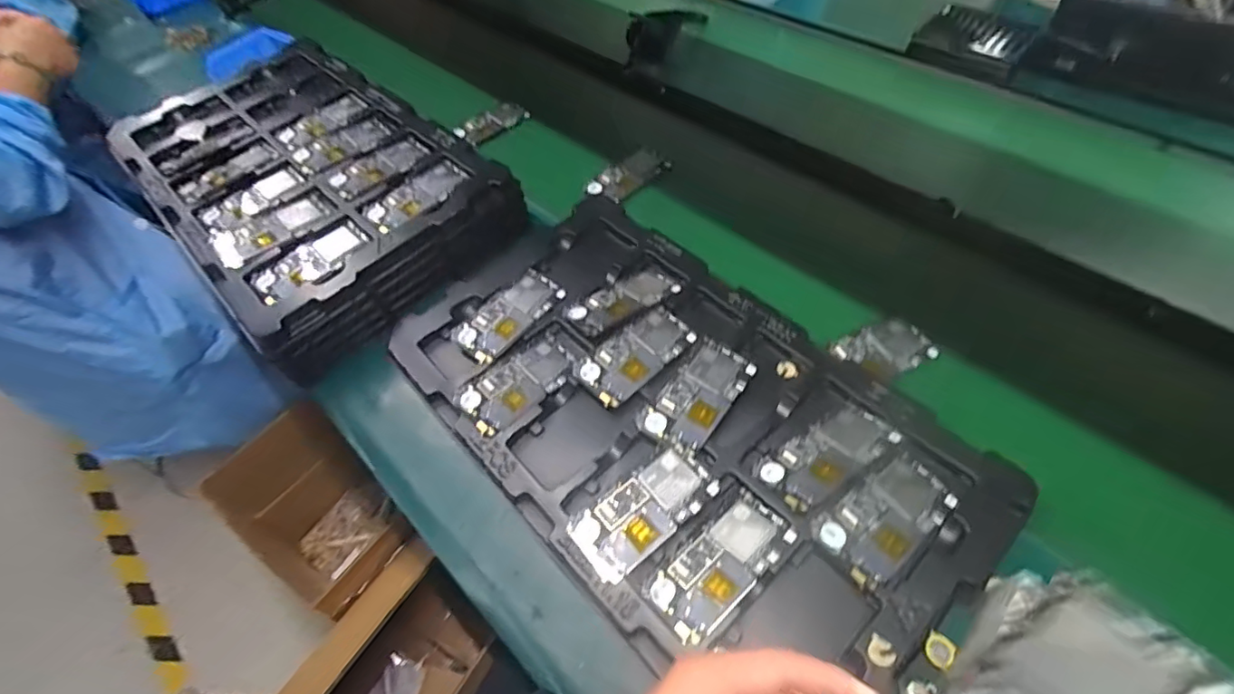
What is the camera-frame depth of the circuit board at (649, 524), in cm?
47.7
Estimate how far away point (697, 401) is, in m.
0.54
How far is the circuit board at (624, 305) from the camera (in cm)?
60.8
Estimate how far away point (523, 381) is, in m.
0.56
